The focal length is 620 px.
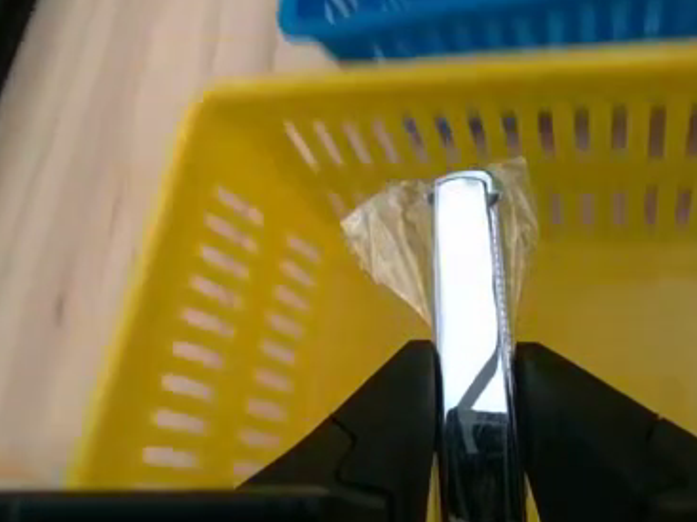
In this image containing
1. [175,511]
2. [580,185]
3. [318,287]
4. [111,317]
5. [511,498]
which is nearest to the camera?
[175,511]

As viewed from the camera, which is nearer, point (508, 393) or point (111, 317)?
point (508, 393)

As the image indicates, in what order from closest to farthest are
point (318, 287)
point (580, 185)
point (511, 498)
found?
point (511, 498)
point (580, 185)
point (318, 287)

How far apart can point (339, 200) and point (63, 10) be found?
0.672ft

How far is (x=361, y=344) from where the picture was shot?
16.4 cm

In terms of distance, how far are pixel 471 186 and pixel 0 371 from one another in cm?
17.6

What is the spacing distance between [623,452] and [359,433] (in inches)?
1.16

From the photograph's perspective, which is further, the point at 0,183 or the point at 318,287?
the point at 0,183

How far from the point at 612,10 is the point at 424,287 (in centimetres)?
7.7

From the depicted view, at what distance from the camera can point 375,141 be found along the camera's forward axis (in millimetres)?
141

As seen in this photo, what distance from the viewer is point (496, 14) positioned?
13.5cm

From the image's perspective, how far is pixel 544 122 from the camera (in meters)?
0.122

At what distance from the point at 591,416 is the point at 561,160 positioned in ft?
0.242

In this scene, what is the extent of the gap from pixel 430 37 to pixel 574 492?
0.360 ft

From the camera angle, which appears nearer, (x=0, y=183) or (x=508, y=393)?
(x=508, y=393)

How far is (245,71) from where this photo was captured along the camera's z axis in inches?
9.14

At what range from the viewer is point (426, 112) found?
12.8cm

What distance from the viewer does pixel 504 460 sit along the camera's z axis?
0.090 meters

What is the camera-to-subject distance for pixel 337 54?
0.151 m

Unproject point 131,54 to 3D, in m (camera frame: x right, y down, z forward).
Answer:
(-0.087, -0.084, 0.262)

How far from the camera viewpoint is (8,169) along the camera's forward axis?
257mm

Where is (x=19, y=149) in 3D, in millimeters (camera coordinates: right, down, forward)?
(-130, -45, 261)

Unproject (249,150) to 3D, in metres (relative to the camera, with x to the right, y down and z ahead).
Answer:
(-0.023, -0.026, 0.151)
